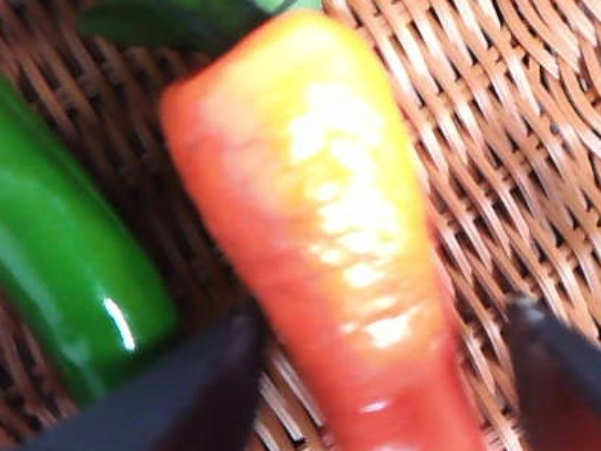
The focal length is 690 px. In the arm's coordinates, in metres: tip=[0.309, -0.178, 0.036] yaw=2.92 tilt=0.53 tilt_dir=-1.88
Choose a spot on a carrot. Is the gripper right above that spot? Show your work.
Carrot: at (338, 253)
Spot straight below the gripper: (387, 317)
Offset right in the image ≈ -0.009 m
Offset up in the image ≈ 0.011 m
Image right, in the arm's axes = (cos(yaw), sin(yaw)) = (cos(2.92), sin(2.92)) = (-0.976, 0.220)
Image up, in the arm's axes = (-sin(yaw), cos(yaw)) = (-0.220, -0.976)
Move = offset right × image right + offset up × image up = -0.009 × (-0.976, 0.220) + 0.011 × (-0.220, -0.976) = (0.006, -0.013) m
Goal = tip + move = (0.309, -0.178) + (0.006, -0.013) = (0.315, -0.191) m
Length of the move = √(0.006² + (-0.013)²) = 0.014 m
Lined up (within 0.02 m)? 0.014 < 0.02, so yes
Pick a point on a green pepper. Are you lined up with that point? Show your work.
Green pepper: at (26, 223)
Spot straight below the gripper: (387, 317)
Offset right in the image ≈ -0.061 m
Offset up in the image ≈ 0.017 m
Image right, in the arm's axes = (cos(yaw), sin(yaw)) = (cos(2.92), sin(2.92)) = (-0.976, 0.220)
Image up, in the arm's axes = (-sin(yaw), cos(yaw)) = (-0.220, -0.976)
Move = offset right × image right + offset up × image up = -0.061 × (-0.976, 0.220) + 0.017 × (-0.220, -0.976) = (0.056, -0.030) m
Goal = tip + move = (0.309, -0.178) + (0.056, -0.030) = (0.365, -0.208) m
Length of the move = √(0.056² + (-0.030)²) = 0.064 m
Lined up (within 0.02 m)? 0.064 ≥ 0.02, so no
